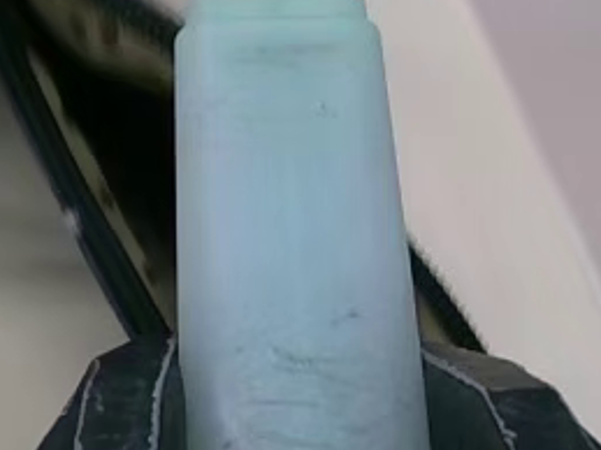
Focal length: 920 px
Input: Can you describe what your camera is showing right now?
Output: A scuffed, pale blue-green object fills the middle of the view, with dark gripper parts at the bottom corners and dark and pale surfaces behind it.
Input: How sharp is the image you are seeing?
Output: Soft and somewhat blurry
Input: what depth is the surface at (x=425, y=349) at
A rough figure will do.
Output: About 9 cm from the camera.
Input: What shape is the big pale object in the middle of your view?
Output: It is a long, upright block shape with rounded shoulders that looks wider toward the bottom.
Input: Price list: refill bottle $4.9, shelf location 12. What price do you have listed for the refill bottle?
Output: The refill bottle is listed at $4.9.
